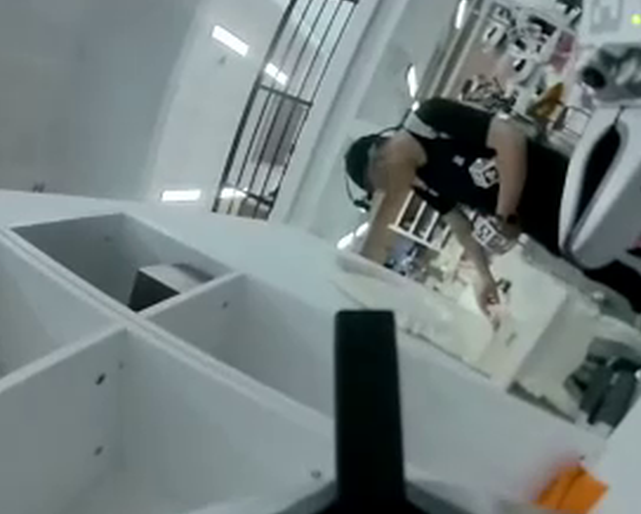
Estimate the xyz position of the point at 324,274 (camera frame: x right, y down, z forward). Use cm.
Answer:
(1.6, 8.2, 167.6)

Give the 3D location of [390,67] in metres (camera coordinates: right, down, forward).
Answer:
(0.785, -2.267, 4.001)

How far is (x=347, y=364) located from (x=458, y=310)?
177.8cm

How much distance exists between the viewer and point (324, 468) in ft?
1.139

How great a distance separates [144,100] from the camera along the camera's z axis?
4.042m

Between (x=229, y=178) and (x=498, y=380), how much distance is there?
4147 mm

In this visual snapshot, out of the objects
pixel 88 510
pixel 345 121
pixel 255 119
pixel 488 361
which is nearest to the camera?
pixel 88 510

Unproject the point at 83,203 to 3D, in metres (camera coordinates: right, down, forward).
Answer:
(-0.983, -0.242, 1.362)

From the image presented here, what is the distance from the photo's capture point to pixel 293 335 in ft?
2.146

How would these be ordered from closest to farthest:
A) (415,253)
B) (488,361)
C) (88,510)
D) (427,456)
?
(88,510) → (427,456) → (488,361) → (415,253)

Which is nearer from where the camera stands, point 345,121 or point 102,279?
point 102,279

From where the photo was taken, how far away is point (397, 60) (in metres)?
4.050

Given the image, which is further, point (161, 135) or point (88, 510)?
point (161, 135)

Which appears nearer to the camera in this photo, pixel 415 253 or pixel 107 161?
pixel 107 161

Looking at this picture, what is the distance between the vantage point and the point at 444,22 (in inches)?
165.03

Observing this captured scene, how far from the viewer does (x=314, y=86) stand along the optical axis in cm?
416.0

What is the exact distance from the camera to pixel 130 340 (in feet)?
1.282

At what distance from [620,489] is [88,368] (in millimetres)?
860

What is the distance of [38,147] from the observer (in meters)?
3.462

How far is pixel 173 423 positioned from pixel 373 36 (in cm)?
435.9

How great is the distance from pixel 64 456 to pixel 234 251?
121.2 centimetres

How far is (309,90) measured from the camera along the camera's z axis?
4.214 meters

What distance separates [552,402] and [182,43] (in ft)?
16.670
